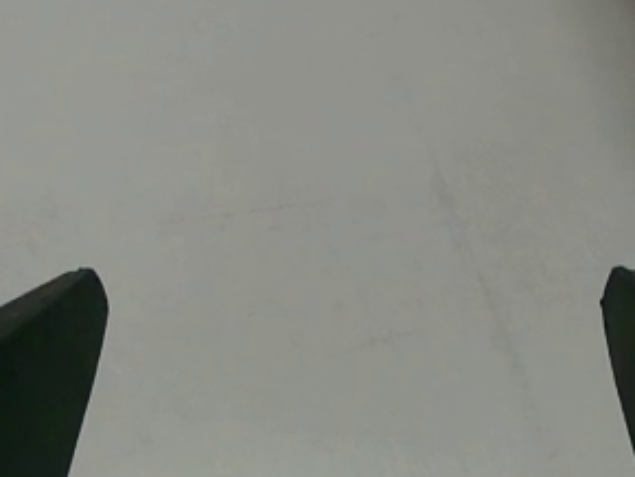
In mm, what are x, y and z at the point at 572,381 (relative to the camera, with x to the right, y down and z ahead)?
(160, 90, 536)

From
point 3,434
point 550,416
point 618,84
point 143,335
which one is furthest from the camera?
point 618,84

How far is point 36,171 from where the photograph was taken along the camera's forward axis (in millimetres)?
432

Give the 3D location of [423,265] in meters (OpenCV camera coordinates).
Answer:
(0.064, 0.016, 0.520)

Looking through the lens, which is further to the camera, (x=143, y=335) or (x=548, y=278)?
(x=548, y=278)

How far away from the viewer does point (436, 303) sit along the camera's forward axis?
51.3cm

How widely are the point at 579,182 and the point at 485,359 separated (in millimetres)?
180

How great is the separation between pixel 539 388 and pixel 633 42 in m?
0.36

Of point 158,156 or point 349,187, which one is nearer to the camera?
point 158,156

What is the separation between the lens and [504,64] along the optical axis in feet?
2.08

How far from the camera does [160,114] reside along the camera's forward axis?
479 mm

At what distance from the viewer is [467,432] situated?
0.48 meters

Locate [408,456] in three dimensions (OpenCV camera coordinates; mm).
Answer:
(49, 116, 462)

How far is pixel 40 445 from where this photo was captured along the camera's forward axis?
12.4 cm

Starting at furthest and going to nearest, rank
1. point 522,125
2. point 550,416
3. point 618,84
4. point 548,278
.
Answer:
point 618,84
point 522,125
point 548,278
point 550,416

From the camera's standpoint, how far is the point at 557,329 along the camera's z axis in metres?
0.55

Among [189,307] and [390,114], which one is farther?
[390,114]

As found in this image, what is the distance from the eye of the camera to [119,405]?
1.329 ft

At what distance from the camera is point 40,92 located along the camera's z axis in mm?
451

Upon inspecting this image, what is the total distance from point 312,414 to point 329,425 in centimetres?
1.1

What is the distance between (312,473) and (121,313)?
0.402 ft

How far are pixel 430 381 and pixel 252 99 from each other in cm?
19.4

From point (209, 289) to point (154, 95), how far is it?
11.7cm
